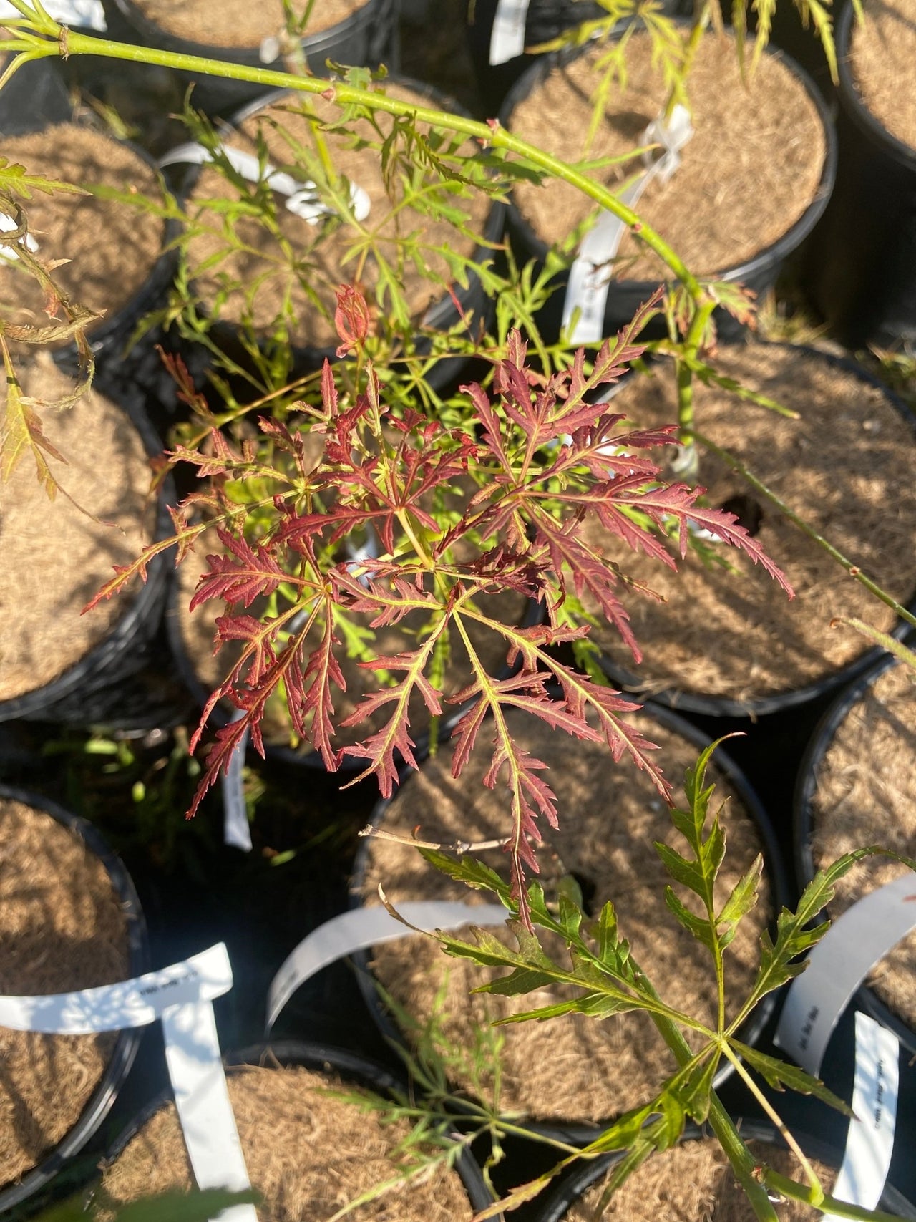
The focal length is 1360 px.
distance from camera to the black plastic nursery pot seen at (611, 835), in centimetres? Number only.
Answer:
57.1
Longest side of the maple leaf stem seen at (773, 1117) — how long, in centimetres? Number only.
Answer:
5.2
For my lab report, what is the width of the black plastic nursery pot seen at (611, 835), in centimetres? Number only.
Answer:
17.7
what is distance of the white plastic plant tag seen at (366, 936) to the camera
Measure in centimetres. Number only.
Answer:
49.7
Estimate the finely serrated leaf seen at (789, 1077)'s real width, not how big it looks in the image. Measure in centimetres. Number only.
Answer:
0.9
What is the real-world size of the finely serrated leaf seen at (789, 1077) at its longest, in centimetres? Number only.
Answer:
3.9
